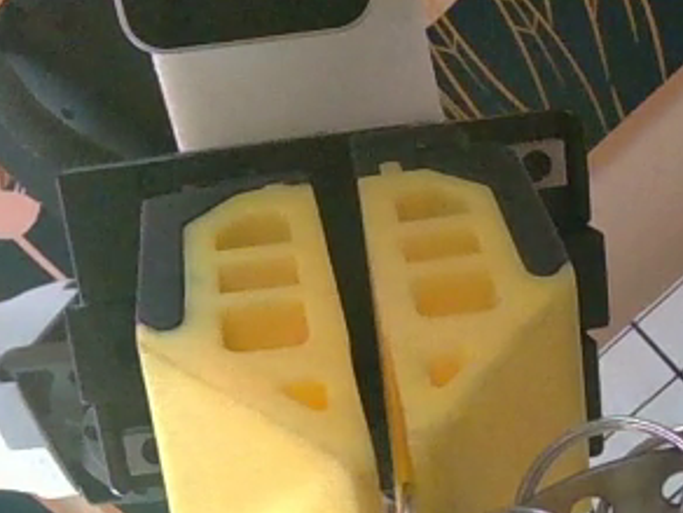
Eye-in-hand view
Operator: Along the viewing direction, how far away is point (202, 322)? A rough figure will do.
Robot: 12 cm
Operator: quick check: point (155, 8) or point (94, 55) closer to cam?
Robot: point (155, 8)
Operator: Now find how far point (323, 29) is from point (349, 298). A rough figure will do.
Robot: 5 cm
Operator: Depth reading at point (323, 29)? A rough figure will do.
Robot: 16 cm
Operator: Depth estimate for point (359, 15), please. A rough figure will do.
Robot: 16 cm
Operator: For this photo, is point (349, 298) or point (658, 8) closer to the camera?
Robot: point (349, 298)
